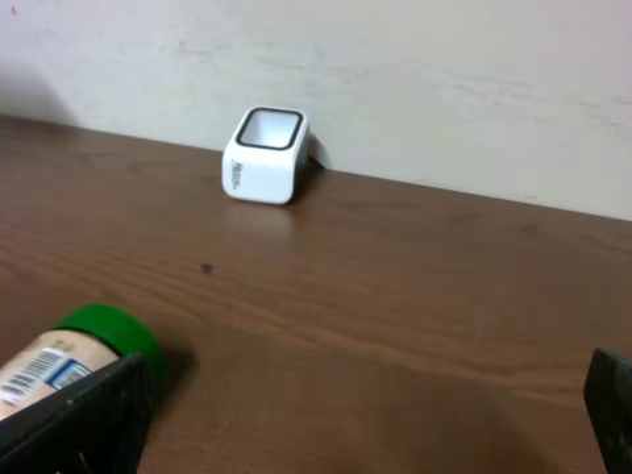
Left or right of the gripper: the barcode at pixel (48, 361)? Left
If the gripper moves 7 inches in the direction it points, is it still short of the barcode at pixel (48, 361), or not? Nope
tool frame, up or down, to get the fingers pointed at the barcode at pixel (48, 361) Down
